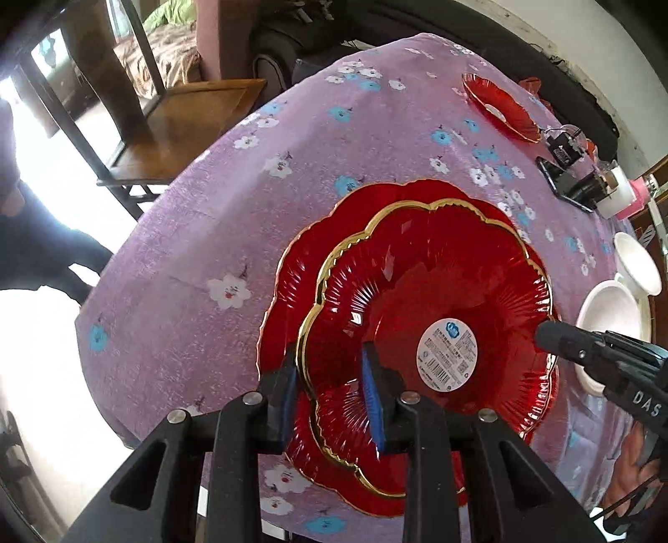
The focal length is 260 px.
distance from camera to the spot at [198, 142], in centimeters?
Depth: 49.6 cm.
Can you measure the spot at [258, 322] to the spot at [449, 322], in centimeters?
My estimate is 11.2 cm.
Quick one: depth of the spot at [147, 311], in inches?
Around 5.1 in.
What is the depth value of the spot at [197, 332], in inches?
5.2 in, roughly.
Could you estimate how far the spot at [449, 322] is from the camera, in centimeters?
Roughly 13.9 cm from the viewpoint.
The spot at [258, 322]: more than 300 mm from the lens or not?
No
